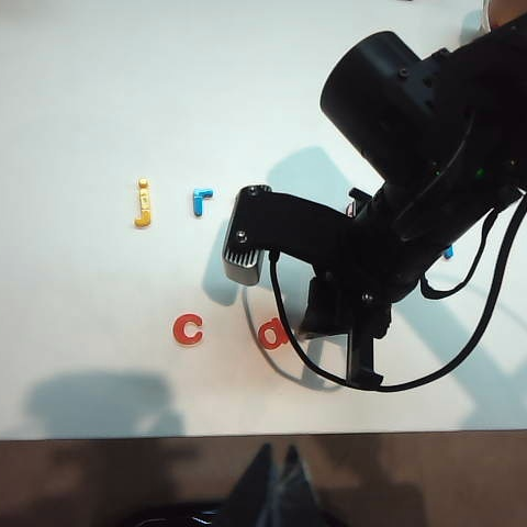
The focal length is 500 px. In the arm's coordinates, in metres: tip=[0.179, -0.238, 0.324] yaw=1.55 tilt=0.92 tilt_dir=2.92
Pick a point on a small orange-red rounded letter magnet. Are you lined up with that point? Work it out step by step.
Small orange-red rounded letter magnet: pixel (181, 337)
Going straight down, the gripper lands at: (188, 464)
Error right in the image ≈ -0.029 m
Error up in the image ≈ 0.092 m
Image right, in the arm's axes = (cos(yaw), sin(yaw)) = (cos(1.55), sin(1.55)) = (0.021, 1.000)
Image up, in the arm's axes = (-sin(yaw), cos(yaw)) = (-1.000, 0.021)
Move = error right · image right + error up · image up = -0.029 · (0.021, 1.000) + 0.092 · (-1.000, 0.021) = (-0.093, -0.027) m
Goal = tip + move = (0.179, -0.238) + (-0.093, -0.027) = (0.086, -0.265) m
Distance to move = √((-0.093)² + (-0.027)²) = 0.097 m
Lined up (within 0.02 m)? 0.097 ≥ 0.02, so no
